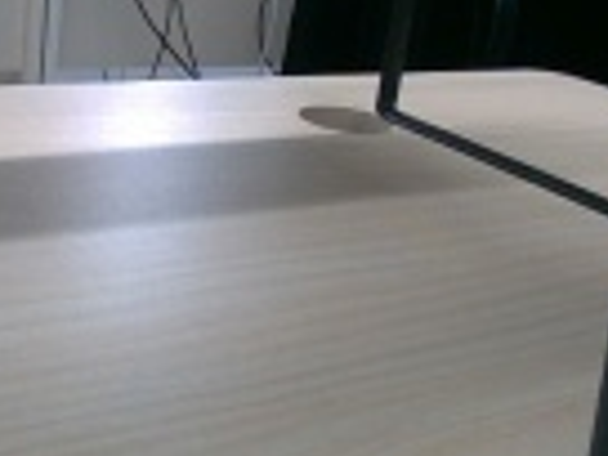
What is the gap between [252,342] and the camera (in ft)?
0.806

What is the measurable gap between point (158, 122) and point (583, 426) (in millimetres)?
231

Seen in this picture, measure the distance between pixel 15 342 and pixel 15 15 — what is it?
4.288ft

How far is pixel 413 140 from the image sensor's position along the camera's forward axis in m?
0.442

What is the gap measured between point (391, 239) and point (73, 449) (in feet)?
0.527

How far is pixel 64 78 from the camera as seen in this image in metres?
1.518

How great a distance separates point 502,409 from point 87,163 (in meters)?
0.179

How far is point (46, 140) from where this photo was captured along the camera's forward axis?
362mm

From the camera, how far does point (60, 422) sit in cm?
19.8

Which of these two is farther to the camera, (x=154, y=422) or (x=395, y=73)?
(x=395, y=73)

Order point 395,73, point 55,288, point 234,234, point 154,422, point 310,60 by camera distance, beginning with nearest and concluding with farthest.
point 154,422 → point 55,288 → point 234,234 → point 395,73 → point 310,60

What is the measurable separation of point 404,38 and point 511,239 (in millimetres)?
151

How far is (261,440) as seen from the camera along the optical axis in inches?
8.12

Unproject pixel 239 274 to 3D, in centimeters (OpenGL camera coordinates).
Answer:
(-1.9, -1.4, -28.2)

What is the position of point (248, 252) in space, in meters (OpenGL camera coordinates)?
(-0.018, -0.008, -0.297)

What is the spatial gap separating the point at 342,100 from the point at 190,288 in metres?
0.241

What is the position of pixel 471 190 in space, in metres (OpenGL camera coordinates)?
(0.062, 0.014, -0.392)

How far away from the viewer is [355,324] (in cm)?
26.5

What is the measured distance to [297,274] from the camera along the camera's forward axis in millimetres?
289

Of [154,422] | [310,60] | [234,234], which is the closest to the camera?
[154,422]

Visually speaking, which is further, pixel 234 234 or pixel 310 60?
pixel 310 60

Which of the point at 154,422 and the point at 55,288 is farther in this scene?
the point at 55,288

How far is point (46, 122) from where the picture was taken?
38.5 cm
